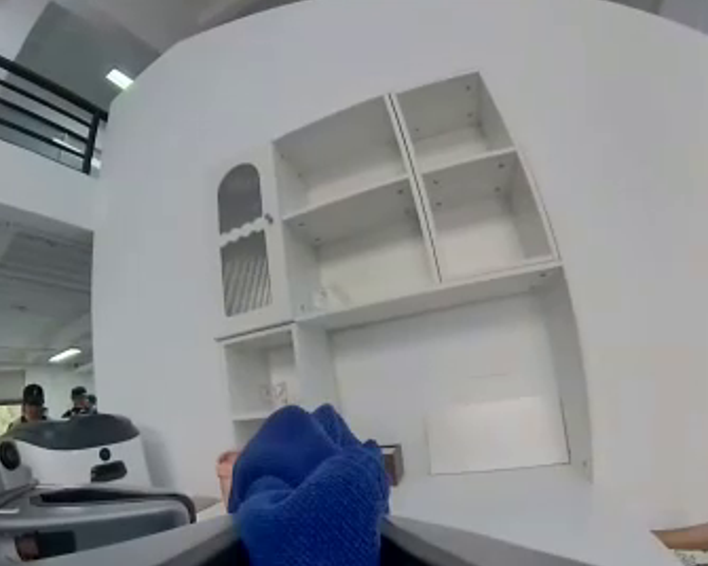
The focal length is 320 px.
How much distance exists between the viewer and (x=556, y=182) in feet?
3.005

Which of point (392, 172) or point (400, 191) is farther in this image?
point (392, 172)

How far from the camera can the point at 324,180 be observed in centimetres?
124.4

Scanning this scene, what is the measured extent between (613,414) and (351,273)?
869 millimetres

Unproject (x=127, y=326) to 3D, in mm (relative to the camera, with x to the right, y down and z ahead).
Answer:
(-1244, 192, 1490)

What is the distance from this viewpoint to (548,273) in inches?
29.28

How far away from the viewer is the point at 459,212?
104.6 centimetres

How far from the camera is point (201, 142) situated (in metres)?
1.550

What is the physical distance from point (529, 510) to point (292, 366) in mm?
853

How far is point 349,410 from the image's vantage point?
998mm

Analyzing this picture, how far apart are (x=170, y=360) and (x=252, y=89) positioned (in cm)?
140.8

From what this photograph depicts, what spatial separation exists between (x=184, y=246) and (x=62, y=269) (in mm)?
1881

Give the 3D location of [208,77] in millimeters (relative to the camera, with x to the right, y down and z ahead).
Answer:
(-828, -1277, 1706)

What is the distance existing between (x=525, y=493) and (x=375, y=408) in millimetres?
514

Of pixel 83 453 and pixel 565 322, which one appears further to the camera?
pixel 83 453

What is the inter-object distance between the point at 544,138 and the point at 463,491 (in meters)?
1.089

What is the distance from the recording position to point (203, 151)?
1.525 metres

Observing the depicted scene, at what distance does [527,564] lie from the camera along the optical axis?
5.2cm

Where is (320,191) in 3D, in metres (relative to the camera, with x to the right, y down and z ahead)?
(-0.127, -0.359, 1.239)

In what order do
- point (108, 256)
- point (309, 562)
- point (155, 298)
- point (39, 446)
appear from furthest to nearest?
point (108, 256)
point (155, 298)
point (39, 446)
point (309, 562)

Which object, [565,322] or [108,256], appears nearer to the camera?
[565,322]

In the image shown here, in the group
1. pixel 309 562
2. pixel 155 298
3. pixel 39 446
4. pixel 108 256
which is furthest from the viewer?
pixel 108 256

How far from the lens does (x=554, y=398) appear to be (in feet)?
2.637
